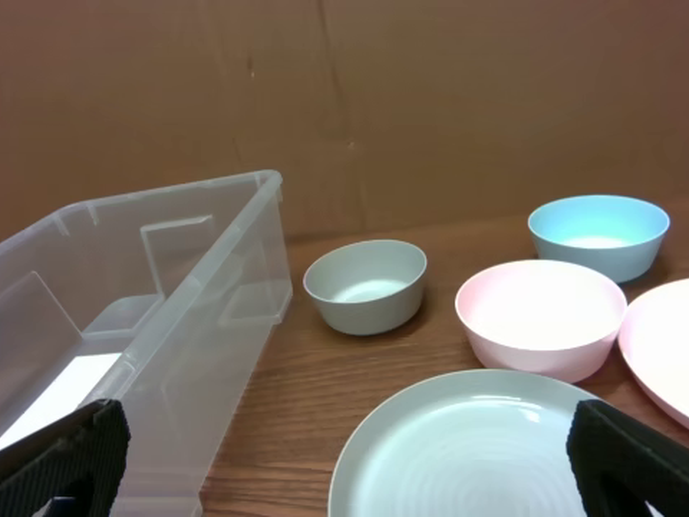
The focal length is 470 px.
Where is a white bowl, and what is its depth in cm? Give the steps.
Pixel: (363, 280)
Opposite edges: (305, 287), (422, 287)
Span in the image = 422 − 305 = 117 px
Physical span ≈ 11.7 cm
Depth = focal length × physical span ÷ span in the image = 470 × 11.7 ÷ 117 = 47.0 cm
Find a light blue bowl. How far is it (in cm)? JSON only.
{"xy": [599, 231], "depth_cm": 49.3}
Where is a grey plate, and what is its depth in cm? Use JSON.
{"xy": [455, 451], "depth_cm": 30.0}
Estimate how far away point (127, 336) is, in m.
0.51
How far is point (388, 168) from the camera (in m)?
0.60
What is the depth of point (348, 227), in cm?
64.8
